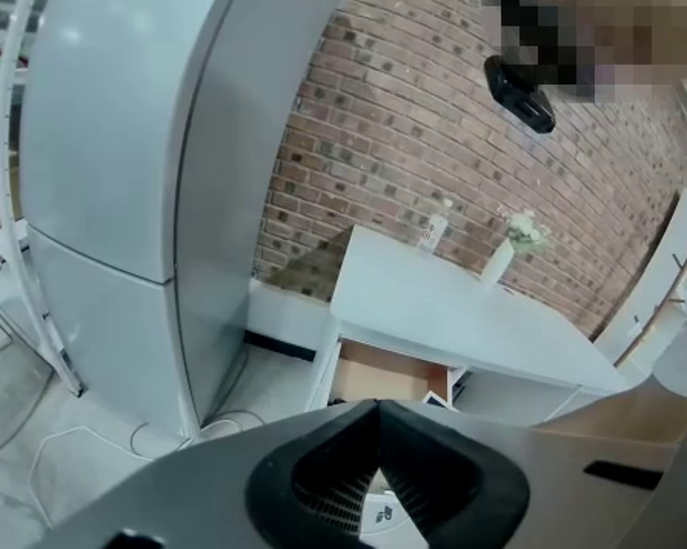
Q: For this image, determine the depth of the table at (474, 316). Tell me briefly.
A: Estimated at 0.541 meters.
Q: Depth to the drawer at (383, 375), please. Tell me briefly.
A: It's about 0.544 meters away.
Q: How far is it from the table at (474, 316) over to the brick wall at (420, 80)? Tell me briefly.
A: approx 0.790 meters
Q: distance from camera to the brick wall at (420, 80)? Tell me briefly.
A: 0.643 meters from the camera.
